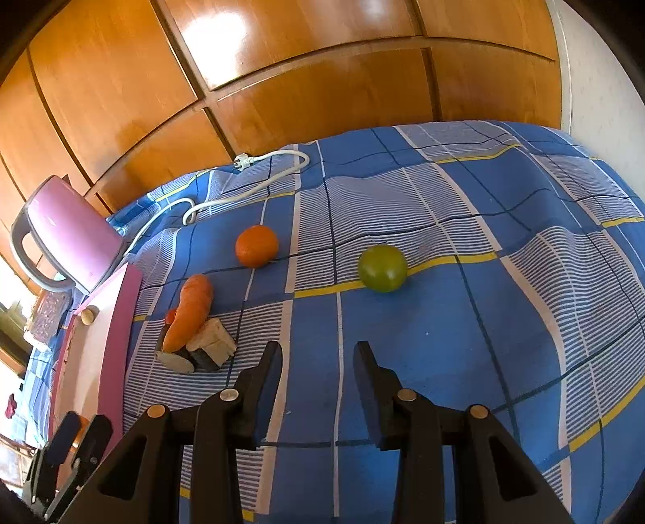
[request] Which is farther from the spot the photo was taken from, the spot at (406, 139) or the spot at (414, 181)?
[reply] the spot at (406, 139)
[request] Straight-line distance, the spot at (234, 233) to the spot at (381, 341)?
[reply] 200 mm
[request] What's the camera depth reading for the spot at (234, 233)?
[reply] 265 mm
[request] What depth does the camera see the spot at (438, 264) at?
[reply] 165 mm
[request] If I'm looking through this camera, how far away is the spot at (381, 341)?
[reply] 144 mm
[request] From this vantage point, how far off is the spot at (481, 134)?
[reply] 268 mm
[request] Distance between the spot at (481, 134) and the spot at (406, 139) please
[reply] 129 mm
